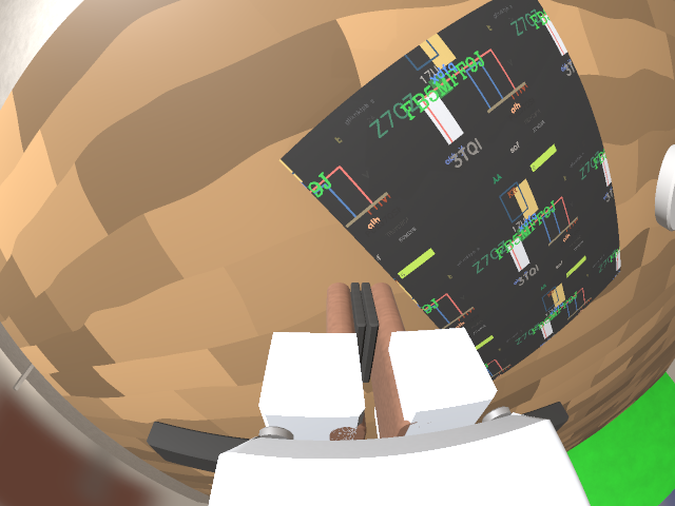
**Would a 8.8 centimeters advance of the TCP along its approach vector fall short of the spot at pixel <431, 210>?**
nope

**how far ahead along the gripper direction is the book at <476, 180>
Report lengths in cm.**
approx. 5.0 centimeters

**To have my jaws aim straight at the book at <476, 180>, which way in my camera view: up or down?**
up

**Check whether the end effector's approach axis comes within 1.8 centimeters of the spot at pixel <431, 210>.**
nope

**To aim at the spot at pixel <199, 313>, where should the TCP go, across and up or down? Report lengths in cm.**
left: 9.5 centimeters / down: 5.5 centimeters

